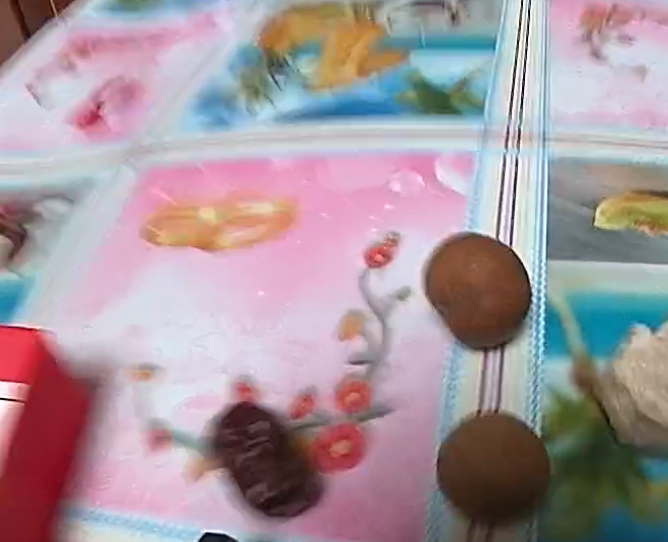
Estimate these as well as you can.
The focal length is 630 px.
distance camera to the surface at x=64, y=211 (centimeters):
22.8
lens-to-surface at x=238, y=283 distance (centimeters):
17.7
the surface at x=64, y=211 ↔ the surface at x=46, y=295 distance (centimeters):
4.5
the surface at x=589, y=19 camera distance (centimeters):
26.0
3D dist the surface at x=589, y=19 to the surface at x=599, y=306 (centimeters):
17.9
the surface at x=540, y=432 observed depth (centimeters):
12.5
